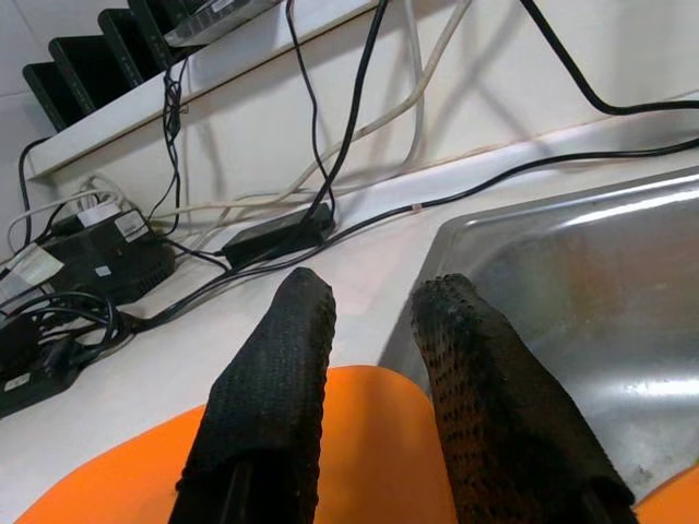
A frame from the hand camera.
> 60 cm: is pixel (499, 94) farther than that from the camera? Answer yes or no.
No
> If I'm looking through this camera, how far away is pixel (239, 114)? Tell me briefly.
Pixel (239, 114) sits 50.0 cm from the camera.
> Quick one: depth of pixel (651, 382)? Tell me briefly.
In camera coordinates, pixel (651, 382) has a depth of 33.9 cm.
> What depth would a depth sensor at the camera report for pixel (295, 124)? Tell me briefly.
Pixel (295, 124) lies at roughly 48.0 cm from the camera.
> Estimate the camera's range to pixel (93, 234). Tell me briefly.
The distance between the lens and pixel (93, 234) is 53.5 cm.
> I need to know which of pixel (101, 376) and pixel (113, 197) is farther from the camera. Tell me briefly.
Of pixel (101, 376) and pixel (113, 197), the one with the larger depth is pixel (113, 197).
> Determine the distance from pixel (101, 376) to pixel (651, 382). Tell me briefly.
As the crow flies, pixel (101, 376) to pixel (651, 382) is 47.3 cm.
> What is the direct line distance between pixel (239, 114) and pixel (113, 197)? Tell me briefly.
The estimated distance from pixel (113, 197) to pixel (239, 114) is 26.5 cm.
